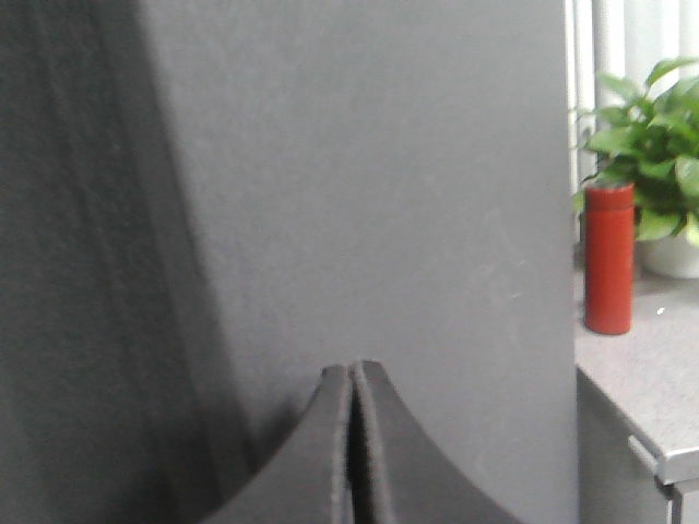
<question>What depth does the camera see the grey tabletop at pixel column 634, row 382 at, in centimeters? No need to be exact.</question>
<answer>64 cm or so.</answer>
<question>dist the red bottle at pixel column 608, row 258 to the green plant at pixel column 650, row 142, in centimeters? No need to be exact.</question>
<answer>Looks like 24 cm.</answer>
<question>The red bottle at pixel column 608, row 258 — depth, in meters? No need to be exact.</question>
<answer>Approximately 0.72 m.</answer>
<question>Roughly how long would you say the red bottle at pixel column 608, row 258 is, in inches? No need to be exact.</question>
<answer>I'd guess 8 in.</answer>
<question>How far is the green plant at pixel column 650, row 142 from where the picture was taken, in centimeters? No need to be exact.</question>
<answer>84 cm or so.</answer>
